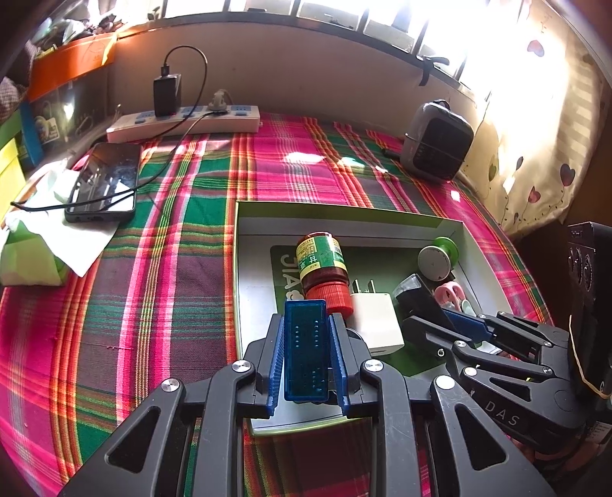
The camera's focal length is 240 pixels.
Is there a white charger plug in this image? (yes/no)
Yes.

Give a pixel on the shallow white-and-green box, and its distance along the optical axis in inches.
(344, 208), 7.3 in

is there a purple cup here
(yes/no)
No.

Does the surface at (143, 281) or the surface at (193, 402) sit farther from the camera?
The surface at (143, 281).

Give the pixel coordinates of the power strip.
(184, 122)

